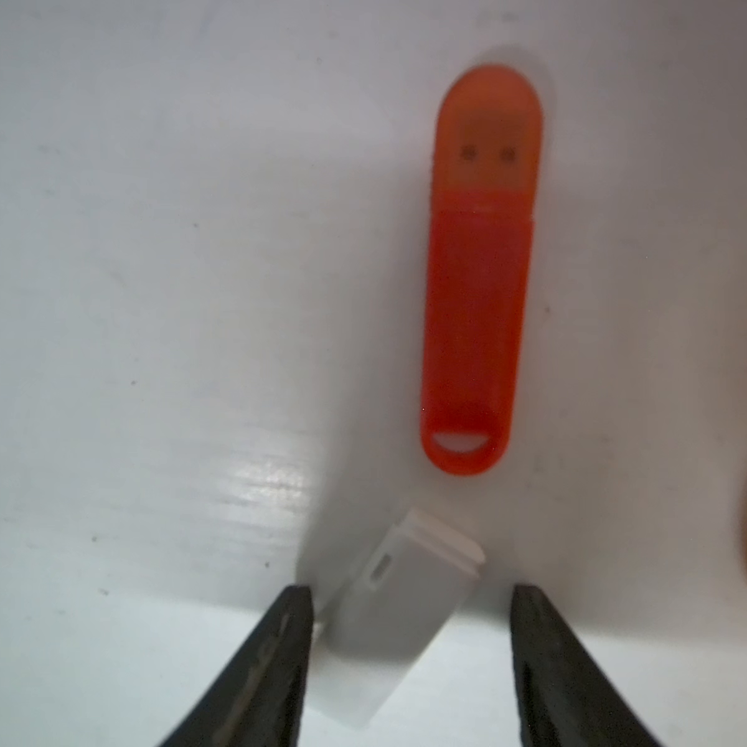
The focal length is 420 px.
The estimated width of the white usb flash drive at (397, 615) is 2.4 cm.
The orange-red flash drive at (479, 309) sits 7.3 cm from the camera.
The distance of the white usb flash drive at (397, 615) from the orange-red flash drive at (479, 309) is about 6.6 cm.
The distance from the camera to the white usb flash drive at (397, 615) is 9.4 cm.
